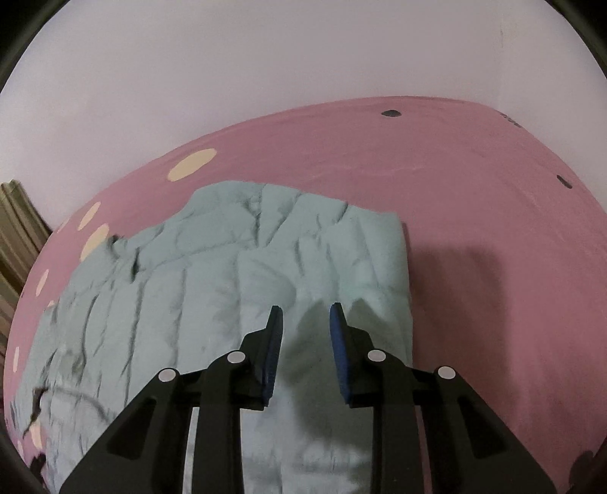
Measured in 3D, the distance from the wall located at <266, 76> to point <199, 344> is 53.2 centimetres.
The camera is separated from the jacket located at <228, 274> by 18.2 centimetres.
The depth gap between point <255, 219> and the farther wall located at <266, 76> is 19.3 centimetres.
